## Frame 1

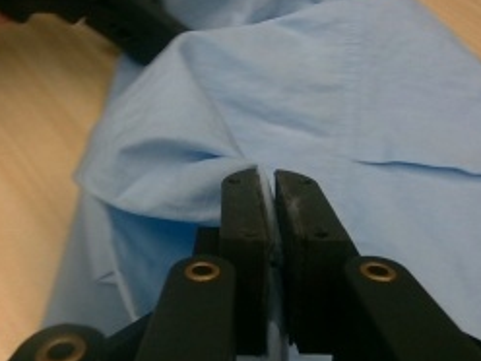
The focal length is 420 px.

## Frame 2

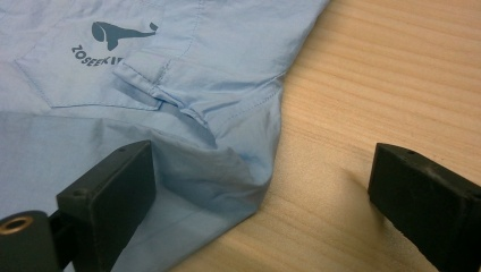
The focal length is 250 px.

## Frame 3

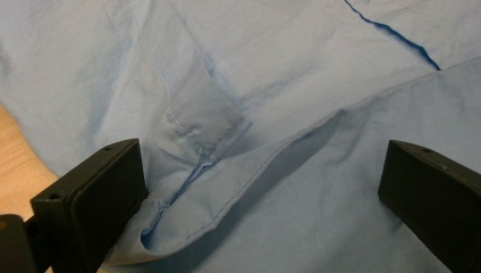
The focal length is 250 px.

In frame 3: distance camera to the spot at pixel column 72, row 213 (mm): 61
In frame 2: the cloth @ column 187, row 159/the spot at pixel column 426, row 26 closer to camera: cloth @ column 187, row 159
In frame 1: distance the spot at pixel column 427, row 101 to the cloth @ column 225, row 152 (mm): 114
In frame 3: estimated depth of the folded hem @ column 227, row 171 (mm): 112
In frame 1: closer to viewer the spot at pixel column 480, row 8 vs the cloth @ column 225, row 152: cloth @ column 225, row 152
